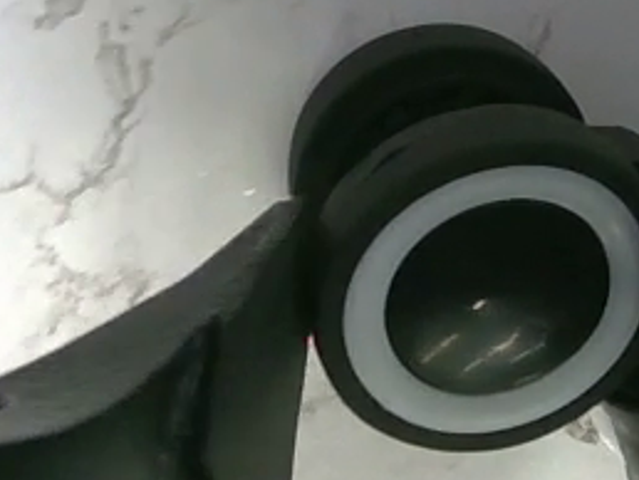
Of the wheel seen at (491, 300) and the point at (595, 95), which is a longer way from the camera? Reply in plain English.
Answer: The point at (595, 95).
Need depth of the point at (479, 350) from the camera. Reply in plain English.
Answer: The depth is 14.3cm.
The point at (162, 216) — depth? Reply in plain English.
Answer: 17.8cm from the camera.
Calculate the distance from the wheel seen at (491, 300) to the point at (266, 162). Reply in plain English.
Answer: I'd say 5.5cm.
